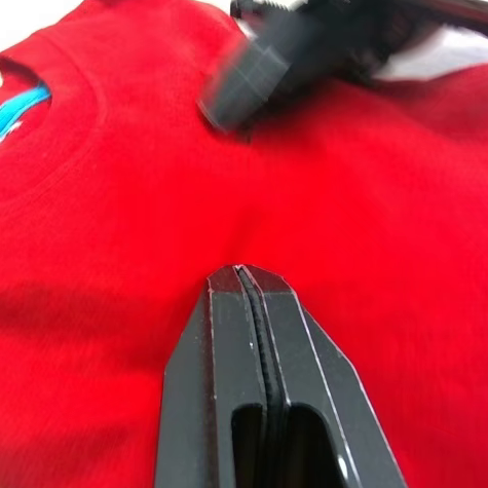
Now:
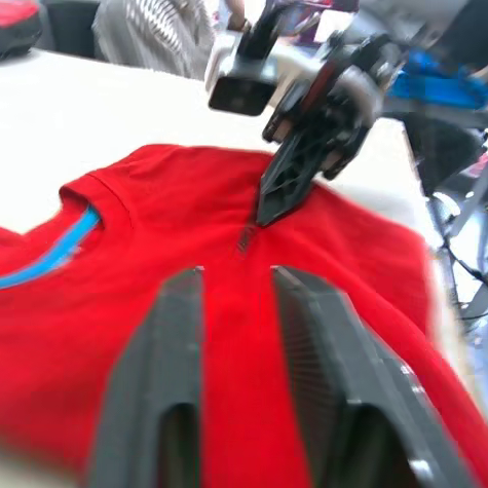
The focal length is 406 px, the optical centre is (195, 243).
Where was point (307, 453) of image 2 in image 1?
on the gripper
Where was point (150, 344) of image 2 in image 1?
on the gripper
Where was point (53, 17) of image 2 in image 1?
out of view
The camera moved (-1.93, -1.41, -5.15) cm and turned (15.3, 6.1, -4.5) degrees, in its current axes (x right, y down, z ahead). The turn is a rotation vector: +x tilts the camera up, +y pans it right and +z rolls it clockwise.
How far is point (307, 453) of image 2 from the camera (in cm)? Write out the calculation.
In image 1: it moves with the camera, so can't triangulate
Estimated depth: about 6.9 cm
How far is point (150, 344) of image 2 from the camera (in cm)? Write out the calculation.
In image 1: it moves with the camera, so can't triangulate
Estimated depth: about 6.6 cm
